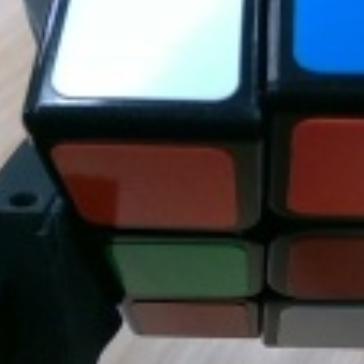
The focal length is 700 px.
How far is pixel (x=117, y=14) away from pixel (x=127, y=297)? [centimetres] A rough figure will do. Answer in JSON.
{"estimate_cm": 4}
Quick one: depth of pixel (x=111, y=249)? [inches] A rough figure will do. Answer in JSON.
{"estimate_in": 3}
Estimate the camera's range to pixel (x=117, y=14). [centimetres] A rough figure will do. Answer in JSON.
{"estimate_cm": 6}
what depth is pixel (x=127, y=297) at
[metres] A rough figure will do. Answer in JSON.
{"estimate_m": 0.09}
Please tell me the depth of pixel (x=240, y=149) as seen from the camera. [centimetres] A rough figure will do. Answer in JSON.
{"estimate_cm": 6}
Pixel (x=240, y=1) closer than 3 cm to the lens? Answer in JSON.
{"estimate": false}
